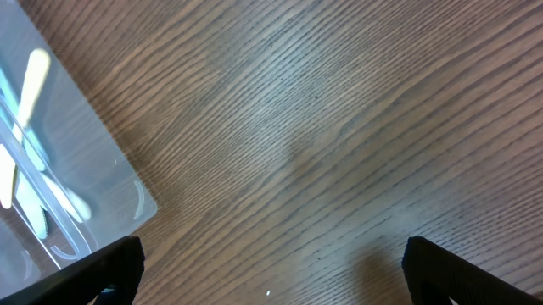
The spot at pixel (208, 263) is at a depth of 271 mm.
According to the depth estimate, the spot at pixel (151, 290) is 292 mm from the camera.
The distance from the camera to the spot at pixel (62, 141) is 285 mm.
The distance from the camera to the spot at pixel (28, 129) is 285 mm.
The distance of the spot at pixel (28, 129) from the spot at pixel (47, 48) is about 86 mm.
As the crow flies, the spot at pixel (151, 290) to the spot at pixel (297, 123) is 236 mm.
